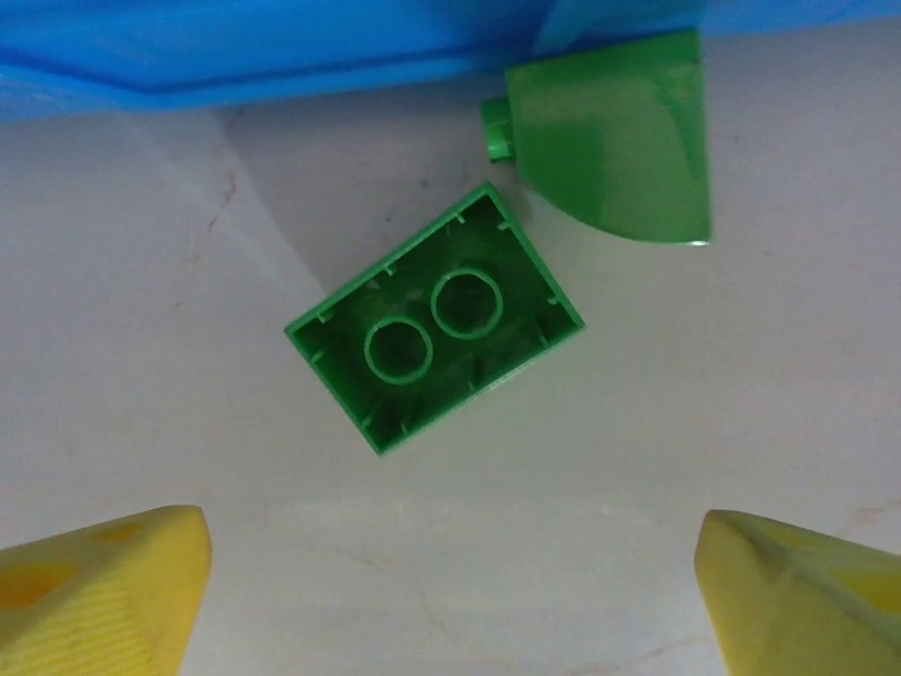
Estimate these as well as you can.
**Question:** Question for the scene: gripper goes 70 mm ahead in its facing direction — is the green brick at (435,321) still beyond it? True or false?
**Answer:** False

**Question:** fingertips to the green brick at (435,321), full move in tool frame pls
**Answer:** Left: 4 mm / up: 27 mm / forward: 28 mm

